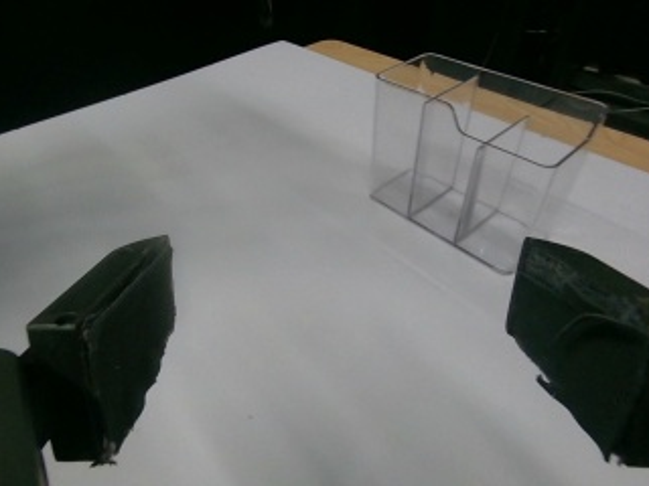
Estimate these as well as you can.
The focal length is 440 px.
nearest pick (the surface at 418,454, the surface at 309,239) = the surface at 418,454
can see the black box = no
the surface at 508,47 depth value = 146.1 cm
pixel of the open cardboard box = not in frame
